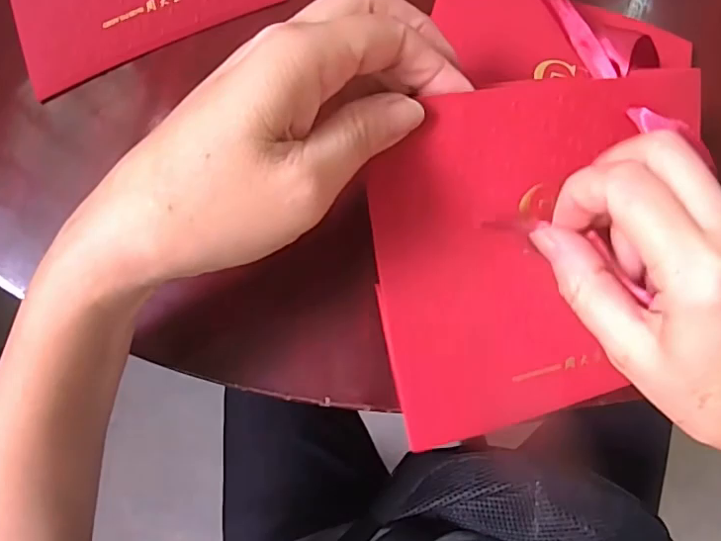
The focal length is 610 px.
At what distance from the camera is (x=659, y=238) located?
169mm

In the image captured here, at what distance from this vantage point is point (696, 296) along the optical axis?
0.163 meters

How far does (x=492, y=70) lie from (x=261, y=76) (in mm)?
154

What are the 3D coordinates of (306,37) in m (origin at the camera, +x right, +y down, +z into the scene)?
(-0.017, -0.063, 0.161)

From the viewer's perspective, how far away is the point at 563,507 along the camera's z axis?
38.6cm

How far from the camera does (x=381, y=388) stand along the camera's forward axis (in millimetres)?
260

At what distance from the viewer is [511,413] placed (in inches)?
9.55

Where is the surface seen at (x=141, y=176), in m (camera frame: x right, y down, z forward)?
(-0.061, -0.024, 0.158)

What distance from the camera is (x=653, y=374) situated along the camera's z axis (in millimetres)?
186

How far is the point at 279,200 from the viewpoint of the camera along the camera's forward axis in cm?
16.1

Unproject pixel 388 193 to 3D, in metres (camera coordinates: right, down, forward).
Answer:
(0.009, -0.027, 0.212)

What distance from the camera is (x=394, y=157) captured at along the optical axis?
207mm

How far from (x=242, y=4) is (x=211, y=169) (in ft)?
0.529

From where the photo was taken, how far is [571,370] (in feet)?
0.803
